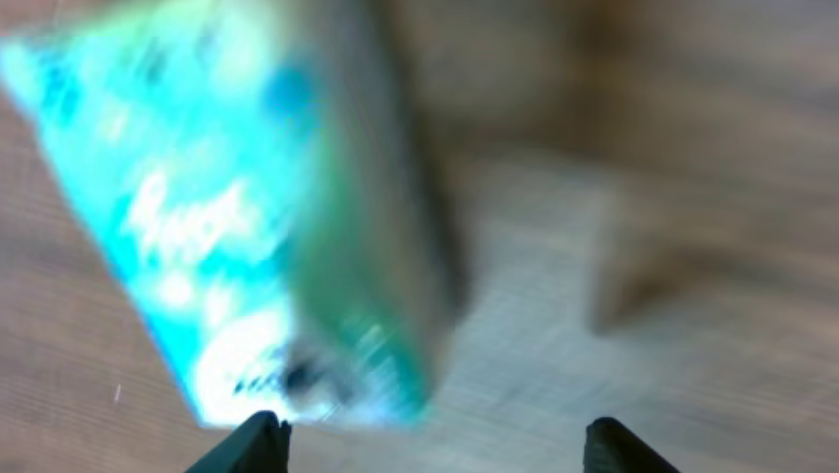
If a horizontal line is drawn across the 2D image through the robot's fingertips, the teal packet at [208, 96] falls above it.
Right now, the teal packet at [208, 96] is 7 centimeters from the gripper tips.
